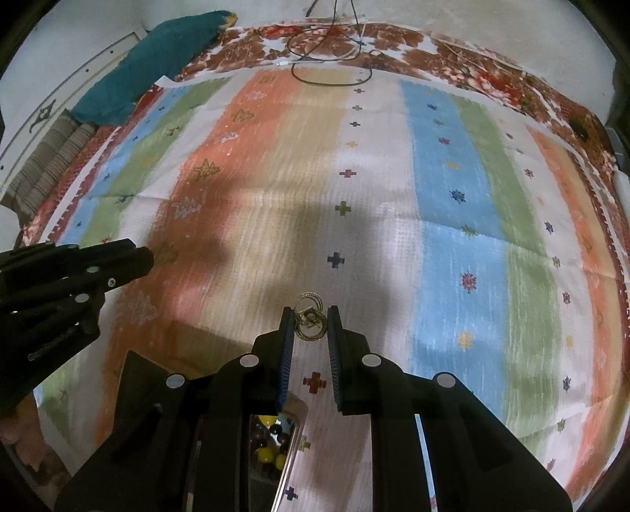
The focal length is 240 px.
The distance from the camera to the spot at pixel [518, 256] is 21.6 centimeters.
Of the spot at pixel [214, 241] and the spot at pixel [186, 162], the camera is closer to the spot at pixel [214, 241].
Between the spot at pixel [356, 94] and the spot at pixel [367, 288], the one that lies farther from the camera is the spot at pixel [356, 94].
